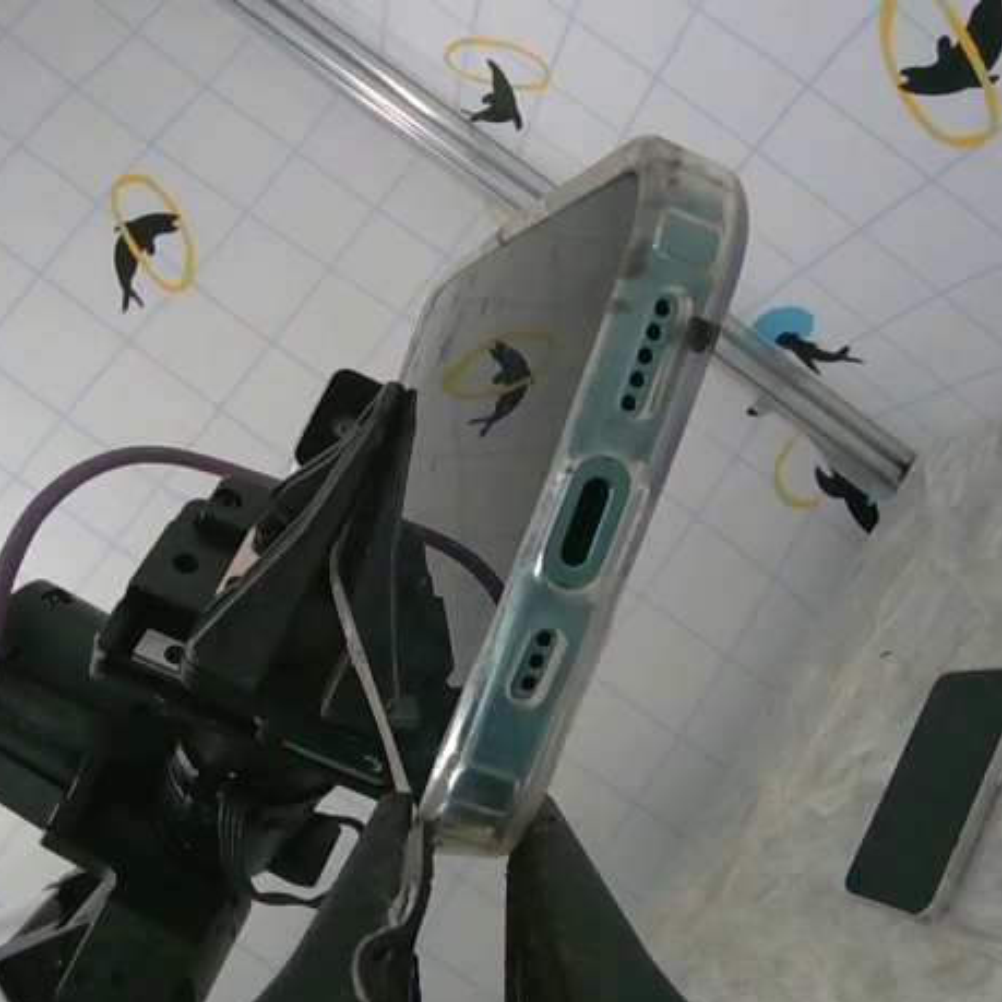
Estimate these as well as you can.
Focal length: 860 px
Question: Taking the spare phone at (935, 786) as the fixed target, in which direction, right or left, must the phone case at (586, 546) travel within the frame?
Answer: Right

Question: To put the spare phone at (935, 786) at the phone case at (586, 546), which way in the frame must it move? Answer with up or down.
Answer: Up

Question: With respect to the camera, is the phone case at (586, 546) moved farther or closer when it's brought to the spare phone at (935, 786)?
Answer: Farther

